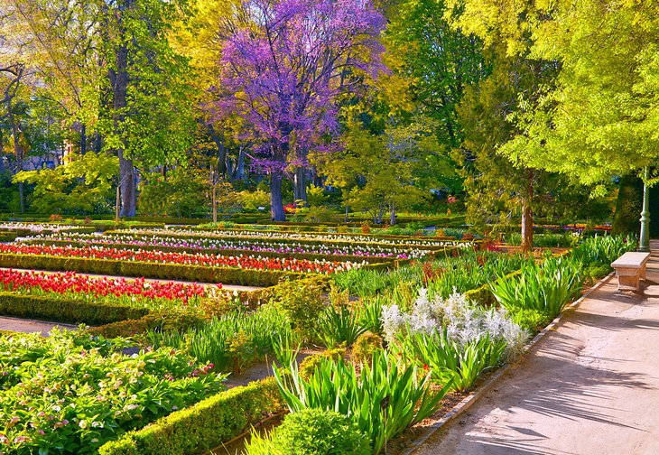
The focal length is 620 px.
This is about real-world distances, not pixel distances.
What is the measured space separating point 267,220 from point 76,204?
13.1 meters

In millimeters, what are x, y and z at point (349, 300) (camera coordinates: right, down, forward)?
(344, 1229, 10469)

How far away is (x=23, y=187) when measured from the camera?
41125 mm

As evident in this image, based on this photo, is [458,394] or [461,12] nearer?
[458,394]

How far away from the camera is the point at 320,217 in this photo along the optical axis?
2911cm

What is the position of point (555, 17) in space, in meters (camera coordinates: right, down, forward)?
(5.26, -4.88, 14.39)

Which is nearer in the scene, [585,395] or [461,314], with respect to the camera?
[585,395]

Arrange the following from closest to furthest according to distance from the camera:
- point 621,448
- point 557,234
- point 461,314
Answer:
point 621,448 → point 461,314 → point 557,234

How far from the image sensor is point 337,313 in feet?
24.3

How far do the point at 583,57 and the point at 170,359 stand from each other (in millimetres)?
10637

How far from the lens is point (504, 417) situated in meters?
5.27

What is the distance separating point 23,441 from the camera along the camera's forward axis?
384 cm

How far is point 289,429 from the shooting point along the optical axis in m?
3.82

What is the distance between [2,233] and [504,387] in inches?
827

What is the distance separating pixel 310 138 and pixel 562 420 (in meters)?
26.3

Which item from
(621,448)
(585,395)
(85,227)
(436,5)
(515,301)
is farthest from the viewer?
(436,5)

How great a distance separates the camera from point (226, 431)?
15.5 feet

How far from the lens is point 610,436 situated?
4.83 meters

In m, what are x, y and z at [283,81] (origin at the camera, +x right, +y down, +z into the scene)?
(-2.19, -6.87, 29.16)

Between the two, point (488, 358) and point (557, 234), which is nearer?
point (488, 358)

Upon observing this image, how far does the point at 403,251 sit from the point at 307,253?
2.49 metres

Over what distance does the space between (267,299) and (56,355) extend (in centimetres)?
448

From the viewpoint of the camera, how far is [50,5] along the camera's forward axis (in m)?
27.7
